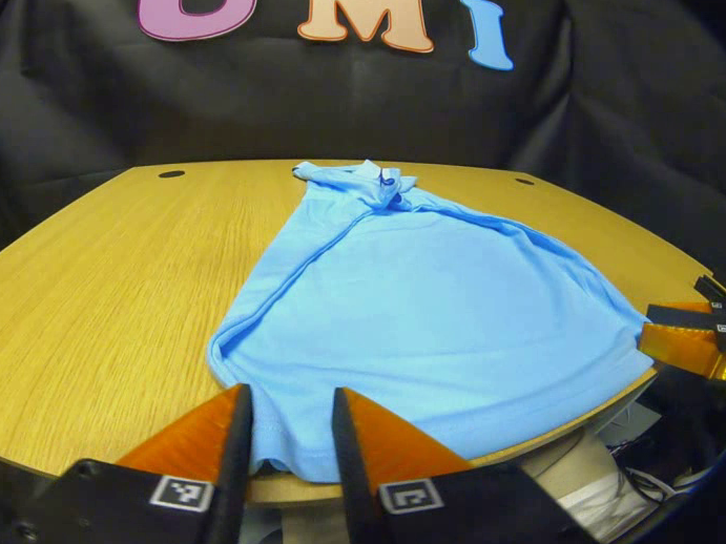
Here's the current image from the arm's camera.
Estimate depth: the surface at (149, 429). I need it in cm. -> 12.0 centimetres.
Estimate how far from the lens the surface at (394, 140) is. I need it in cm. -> 73.7 centimetres.
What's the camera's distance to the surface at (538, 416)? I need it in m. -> 0.155 metres.
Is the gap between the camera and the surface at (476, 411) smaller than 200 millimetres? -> Yep.
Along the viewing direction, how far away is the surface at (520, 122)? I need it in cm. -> 77.3 centimetres.
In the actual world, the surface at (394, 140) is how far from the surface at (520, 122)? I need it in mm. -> 390 millimetres.
